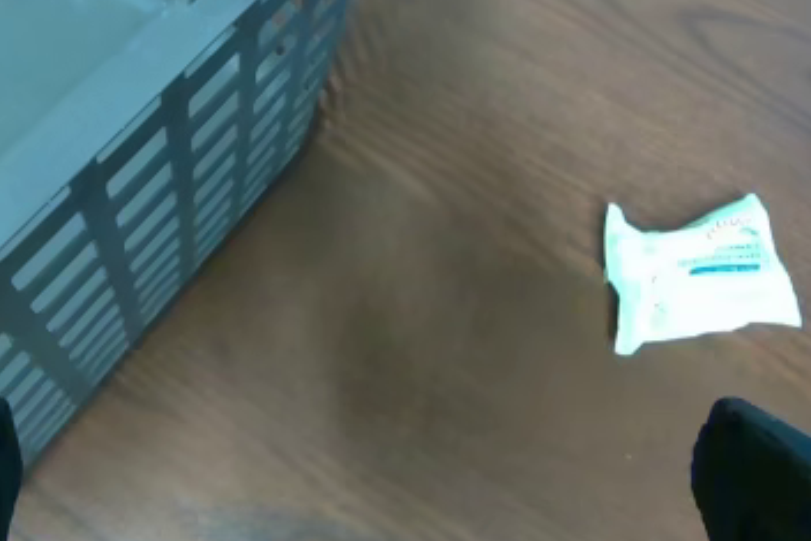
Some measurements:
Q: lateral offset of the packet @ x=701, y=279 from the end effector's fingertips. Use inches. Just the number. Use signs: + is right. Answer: 8.0
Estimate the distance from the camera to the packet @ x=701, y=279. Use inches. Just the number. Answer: 17.0
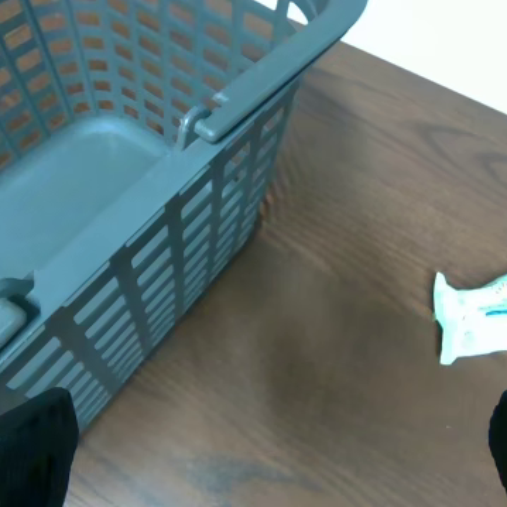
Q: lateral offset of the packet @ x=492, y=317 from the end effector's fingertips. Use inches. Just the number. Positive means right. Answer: 7.9
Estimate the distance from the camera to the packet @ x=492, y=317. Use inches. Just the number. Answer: 17.0
